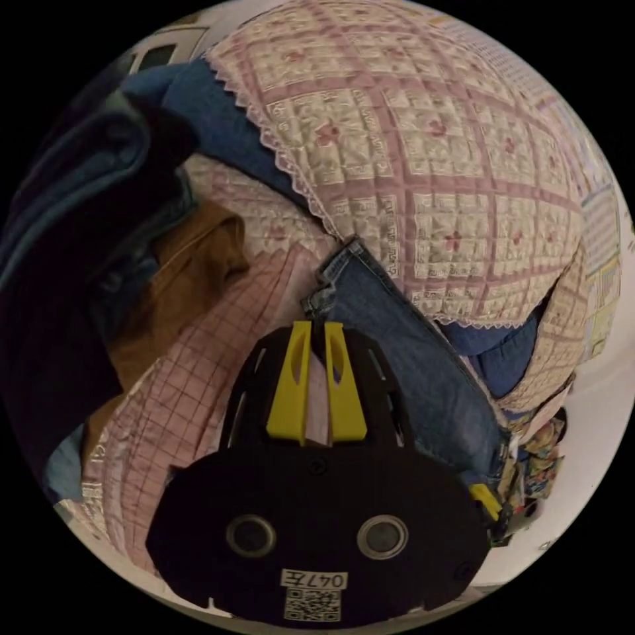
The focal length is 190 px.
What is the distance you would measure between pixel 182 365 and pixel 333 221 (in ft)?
1.90

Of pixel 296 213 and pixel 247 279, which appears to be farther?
pixel 296 213

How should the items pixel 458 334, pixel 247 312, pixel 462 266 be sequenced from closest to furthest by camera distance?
pixel 247 312, pixel 462 266, pixel 458 334

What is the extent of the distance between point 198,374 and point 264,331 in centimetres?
17.0

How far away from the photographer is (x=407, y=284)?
0.67m

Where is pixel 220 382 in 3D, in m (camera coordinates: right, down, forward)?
(-0.202, 0.118, 0.333)

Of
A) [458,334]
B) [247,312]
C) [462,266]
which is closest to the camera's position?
[247,312]

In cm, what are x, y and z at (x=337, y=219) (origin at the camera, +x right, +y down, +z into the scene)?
(5.3, -34.2, 55.8)

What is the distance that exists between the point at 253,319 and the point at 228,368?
119mm

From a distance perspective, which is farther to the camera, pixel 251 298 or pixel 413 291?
pixel 413 291

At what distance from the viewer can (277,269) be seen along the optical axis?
457mm

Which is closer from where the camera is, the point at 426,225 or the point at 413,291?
the point at 426,225

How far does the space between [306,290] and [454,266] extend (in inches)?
21.36

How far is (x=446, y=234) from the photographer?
0.49 m

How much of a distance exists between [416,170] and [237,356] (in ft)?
2.21

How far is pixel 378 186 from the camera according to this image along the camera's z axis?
0.44 meters

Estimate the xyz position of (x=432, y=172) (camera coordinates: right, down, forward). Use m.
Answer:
(0.322, -0.436, 0.372)

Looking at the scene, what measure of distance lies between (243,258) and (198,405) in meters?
0.33

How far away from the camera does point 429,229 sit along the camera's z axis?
0.49 meters

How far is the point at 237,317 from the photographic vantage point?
15.08 inches

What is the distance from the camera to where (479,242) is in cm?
46.5

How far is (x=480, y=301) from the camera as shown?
1.950ft

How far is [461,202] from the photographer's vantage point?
40.4cm
